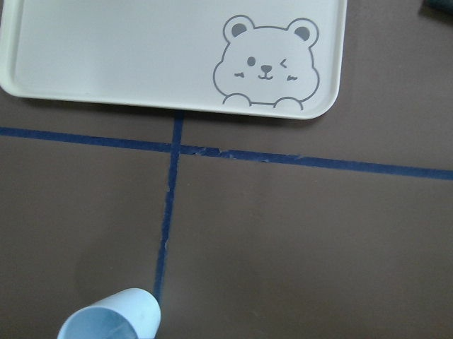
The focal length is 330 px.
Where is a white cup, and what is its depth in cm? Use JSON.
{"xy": [128, 314], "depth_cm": 30.2}
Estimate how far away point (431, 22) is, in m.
0.348
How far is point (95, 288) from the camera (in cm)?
36.8
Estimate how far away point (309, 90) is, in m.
0.357
